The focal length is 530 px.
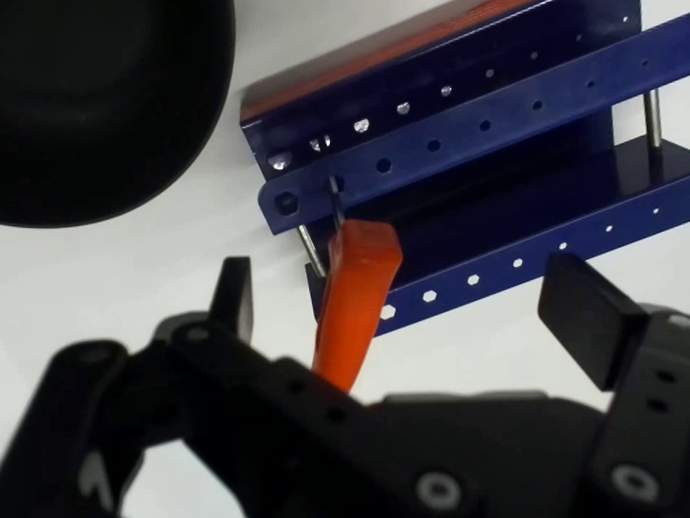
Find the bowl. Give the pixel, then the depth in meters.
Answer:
(44,144), 0.272 meters

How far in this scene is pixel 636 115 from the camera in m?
0.331

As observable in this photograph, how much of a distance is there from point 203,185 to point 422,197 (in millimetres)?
133

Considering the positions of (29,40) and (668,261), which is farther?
(668,261)

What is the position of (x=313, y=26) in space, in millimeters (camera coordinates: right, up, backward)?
(-17, 126, -286)

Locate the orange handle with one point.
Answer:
[359,302]

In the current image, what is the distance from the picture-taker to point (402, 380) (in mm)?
417

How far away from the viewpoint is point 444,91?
0.855ft

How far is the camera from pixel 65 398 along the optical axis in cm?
9.0

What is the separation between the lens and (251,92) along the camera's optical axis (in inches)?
11.78

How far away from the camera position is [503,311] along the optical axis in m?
0.395

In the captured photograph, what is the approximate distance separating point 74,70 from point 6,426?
27.5 cm

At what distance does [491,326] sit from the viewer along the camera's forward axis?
0.401 m

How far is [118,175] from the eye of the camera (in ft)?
0.882

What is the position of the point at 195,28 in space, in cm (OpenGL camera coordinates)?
(-7.0, 10.8, -24.6)

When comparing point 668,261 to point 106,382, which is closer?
point 106,382

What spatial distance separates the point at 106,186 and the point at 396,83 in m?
0.156

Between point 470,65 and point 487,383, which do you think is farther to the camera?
point 487,383

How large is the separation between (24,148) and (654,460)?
0.977ft
